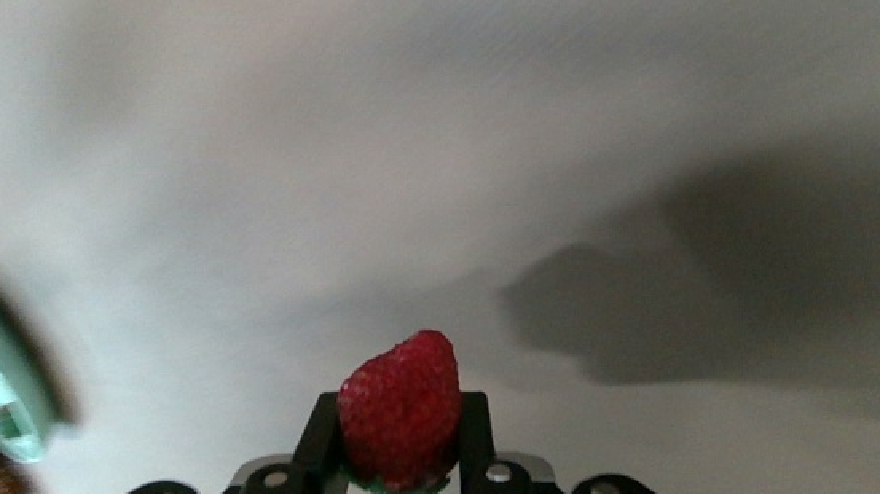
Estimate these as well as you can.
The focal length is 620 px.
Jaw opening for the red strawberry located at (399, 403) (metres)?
About 0.027 m across.
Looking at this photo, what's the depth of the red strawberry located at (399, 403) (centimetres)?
Somewhere near 13.1 cm.
